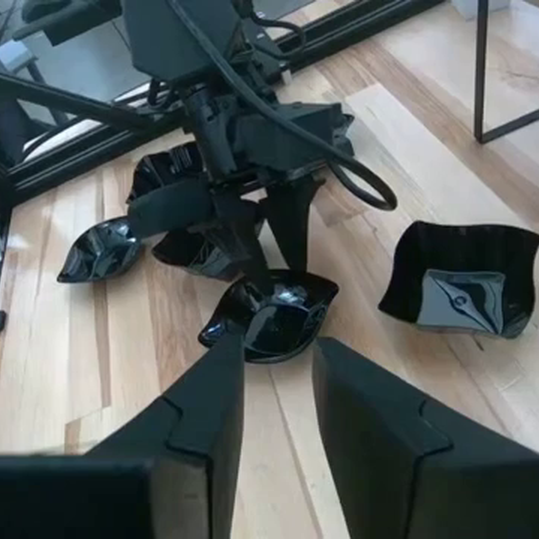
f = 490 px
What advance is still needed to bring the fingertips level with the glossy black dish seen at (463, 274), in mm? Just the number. 234
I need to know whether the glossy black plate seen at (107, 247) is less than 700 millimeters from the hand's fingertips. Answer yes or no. Yes.
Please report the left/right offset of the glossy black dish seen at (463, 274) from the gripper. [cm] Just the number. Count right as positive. 15.8
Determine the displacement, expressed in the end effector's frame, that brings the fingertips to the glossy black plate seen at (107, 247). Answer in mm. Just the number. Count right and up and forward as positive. -139, -96, 377
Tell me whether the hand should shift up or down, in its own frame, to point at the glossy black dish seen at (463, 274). down
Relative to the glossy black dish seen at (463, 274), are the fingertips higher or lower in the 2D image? Lower.
